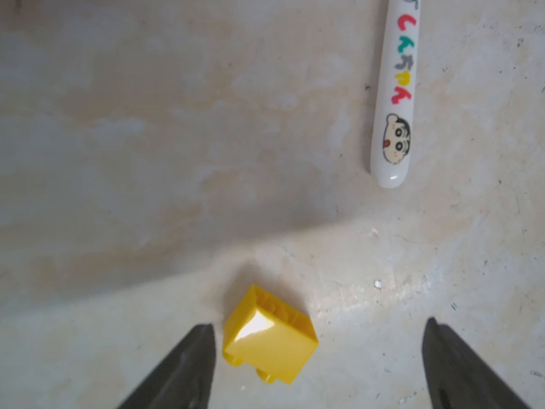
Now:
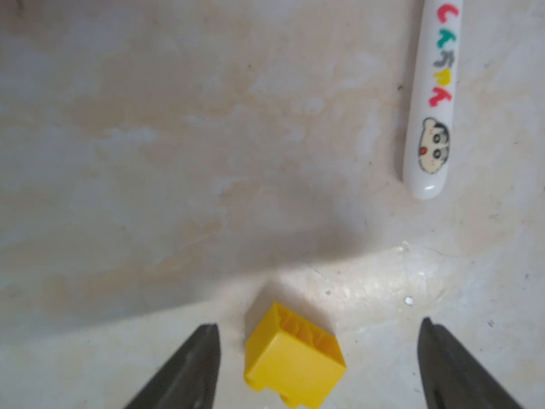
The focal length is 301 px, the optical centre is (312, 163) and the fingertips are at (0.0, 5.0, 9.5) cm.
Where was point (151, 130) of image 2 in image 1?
[138, 120]
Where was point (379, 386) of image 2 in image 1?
[351, 366]
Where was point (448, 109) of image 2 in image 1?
[409, 106]
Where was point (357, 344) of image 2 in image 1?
[330, 325]
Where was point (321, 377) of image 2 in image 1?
[295, 353]
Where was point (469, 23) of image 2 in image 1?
[427, 31]
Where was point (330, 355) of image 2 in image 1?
[304, 332]
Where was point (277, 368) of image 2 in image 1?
[254, 345]
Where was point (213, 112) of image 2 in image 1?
[197, 105]
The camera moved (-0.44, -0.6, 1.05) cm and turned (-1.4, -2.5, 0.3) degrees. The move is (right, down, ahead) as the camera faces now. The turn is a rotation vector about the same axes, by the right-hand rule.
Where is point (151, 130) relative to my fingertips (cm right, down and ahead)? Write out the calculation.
In image 1: (138, 120)
Lens distortion: small, but non-square pixels can throw off triangulation
Estimated depth ≈ 9.3 cm
Right of the camera = (x − centre x) × depth ÷ focal length = (151 − 312) × 9.3 ÷ 301 = -5.0 cm
Down from the camera = (y − centre y) × depth ÷ focal length = (130 − 163) × 9.3 ÷ 301 = -1.0 cm
Offset = (right, down, depth) − fingertips = (-5.0, -1.0, 9.3) − (0.0, 5.0, 9.5) = (-5.0, -6.0, -0.2) cm
Between the fingers? no
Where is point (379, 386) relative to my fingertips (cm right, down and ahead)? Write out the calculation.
In image 1: (351, 366)
Lens distortion: small
Corrected for the turn = (351, 366) rotated by (1.4, 2.5, -0.3) degrees = (365, 357)
Parallax in y = 357 − 386 = -29 px
Pixels from centre = 357 − 163 = 194 px
Depth = (focal length × move down − pixels from centre × move ahead) ÷ parallax = (301 × (-0.6) − 194 × 1.05) ÷ (-29) = (-180.6 − 203.7) ÷ (-29) = -384.3 ÷ (-29) = 13.3 cm
Right of the camera ≈ 2.9 cm
Down from the camera ≈ 9.2 cm
Offset = (right, down, depth) − fingertips = (2.9, 9.2, 13.3) − (0.0, 5.0, 9.5) = (2.9, 4.2, 3.8) cm
Between the fingers? no
